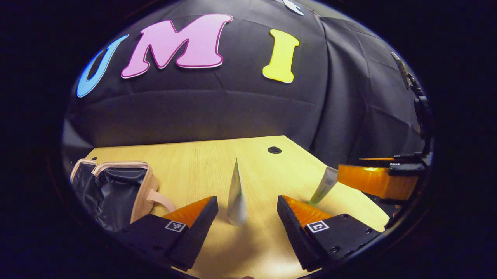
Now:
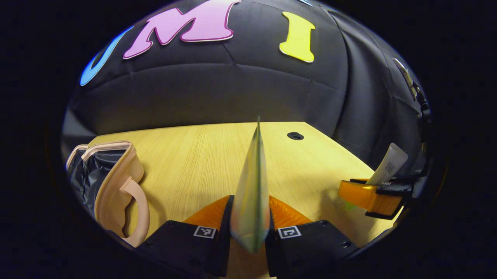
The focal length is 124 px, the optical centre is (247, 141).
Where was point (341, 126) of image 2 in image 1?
[319, 136]
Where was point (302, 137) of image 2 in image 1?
[280, 151]
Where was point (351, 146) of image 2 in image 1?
[329, 154]
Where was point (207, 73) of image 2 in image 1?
[200, 98]
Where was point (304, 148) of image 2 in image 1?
[282, 161]
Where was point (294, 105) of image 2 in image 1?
[275, 122]
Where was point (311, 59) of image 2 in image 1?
[291, 80]
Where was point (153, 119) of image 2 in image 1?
[152, 136]
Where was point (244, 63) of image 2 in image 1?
[231, 89]
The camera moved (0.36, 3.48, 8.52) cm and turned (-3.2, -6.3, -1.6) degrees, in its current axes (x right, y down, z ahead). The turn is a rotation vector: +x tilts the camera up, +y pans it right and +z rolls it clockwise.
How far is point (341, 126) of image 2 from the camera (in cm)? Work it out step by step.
In image 1: (319, 136)
Lens distortion: too large to triangulate
Estimated depth ≈ 52.2 cm
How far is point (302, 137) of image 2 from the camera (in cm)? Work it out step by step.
In image 1: (280, 151)
Lens distortion: small
With the camera's turn undone = (280, 151) rotated by (3.2, 6.3, 1.6) degrees = (295, 145)
Shift in y = 145 - 137 = 8 px, too small to triangulate
Estimated depth ≈ 37.4 cm
